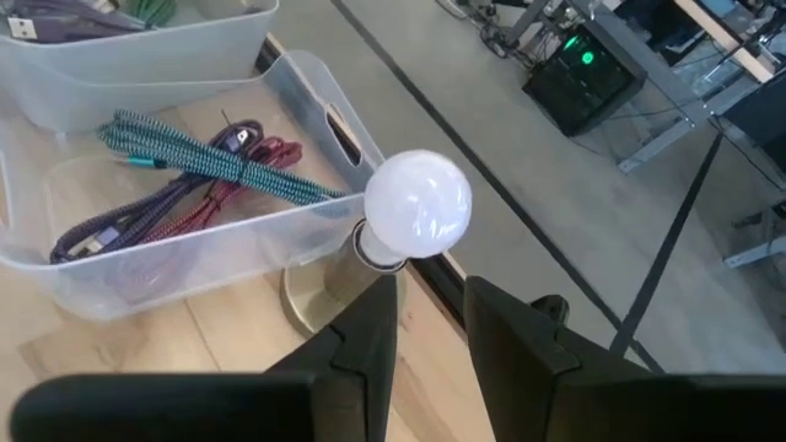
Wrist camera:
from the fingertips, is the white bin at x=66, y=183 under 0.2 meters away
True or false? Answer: false
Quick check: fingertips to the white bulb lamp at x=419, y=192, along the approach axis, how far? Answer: 9.9 centimeters more.
